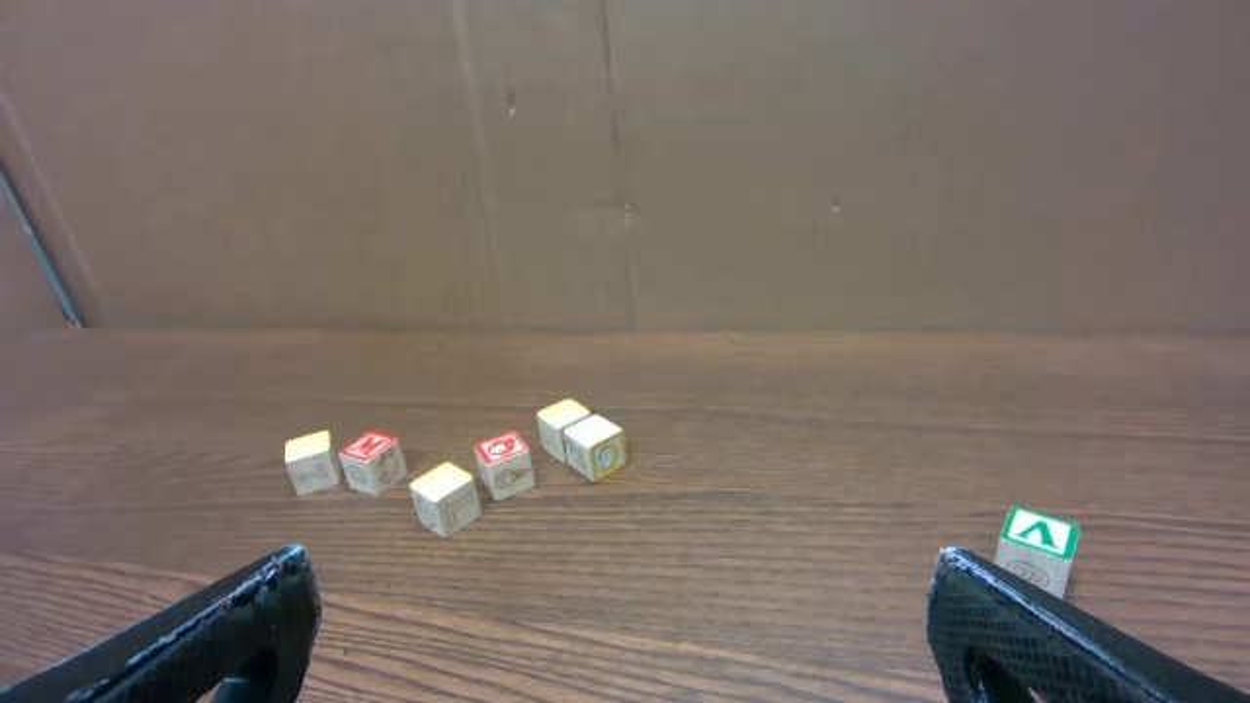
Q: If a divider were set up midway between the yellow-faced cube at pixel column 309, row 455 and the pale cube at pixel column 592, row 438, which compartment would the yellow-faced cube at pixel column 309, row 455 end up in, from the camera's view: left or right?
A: left
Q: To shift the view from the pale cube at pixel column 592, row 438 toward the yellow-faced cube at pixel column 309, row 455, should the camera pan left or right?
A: left
